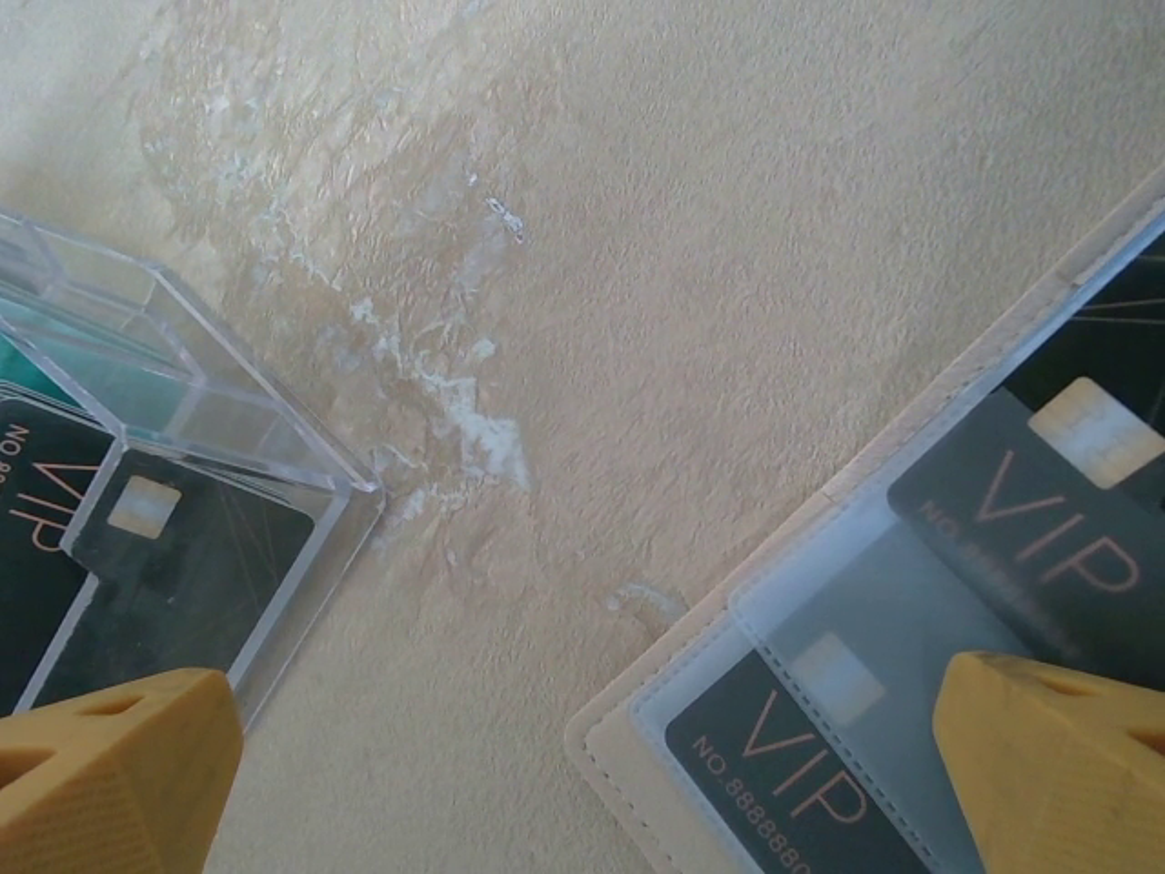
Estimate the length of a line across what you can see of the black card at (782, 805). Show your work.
Actual size ≈ 1.9 cm
Edge pixels: (740, 839), (840, 760)
Size in the image = √((840 - 740)² + (839 - 760)²) = 127 px
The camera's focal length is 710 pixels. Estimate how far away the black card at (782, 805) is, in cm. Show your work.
Distance from the camera = focal length · actual size / size in the image = 710 · 1.9 / 127 = 10.6 cm
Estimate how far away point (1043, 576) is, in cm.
9.0
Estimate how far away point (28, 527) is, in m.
0.119
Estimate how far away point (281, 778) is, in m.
0.149
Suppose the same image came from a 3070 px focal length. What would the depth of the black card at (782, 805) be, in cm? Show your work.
Distance from the camera = focal length · actual size / size in the image = 3070 · 1.9 / 127 = 45.9 cm
